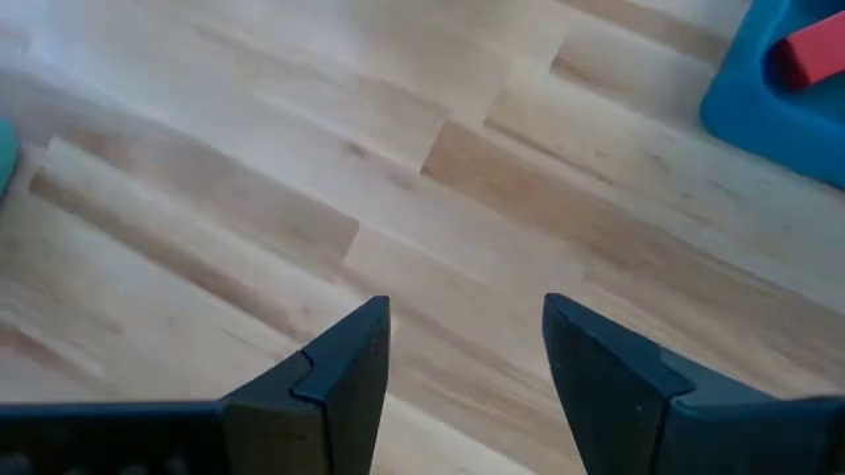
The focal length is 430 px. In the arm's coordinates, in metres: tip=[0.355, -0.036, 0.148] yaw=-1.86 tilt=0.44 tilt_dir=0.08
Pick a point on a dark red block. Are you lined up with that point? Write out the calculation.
Dark red block: at (811, 50)
Spot straight below the gripper: (490, 282)
Error right in the image: about 0.173 m
Error up in the image: about 0.129 m
Image right, in the arm's axes = (cos(yaw), sin(yaw)) = (cos(-1.86), sin(-1.86)) = (-0.285, -0.958)
Image up, in the arm's axes = (-sin(yaw), cos(yaw)) = (0.958, -0.285)
Move = error right * image right + error up * image up = 0.173 * (-0.285, -0.958) + 0.129 * (0.958, -0.285) = (0.074, -0.202) m
Goal = tip + move = (0.355, -0.036) + (0.074, -0.202) = (0.429, -0.238) m
Distance to move = sqrt(0.074^2 + (-0.202)^2) = 0.215 m
Lined up (within 0.02 m)? 0.215 >= 0.02, so no
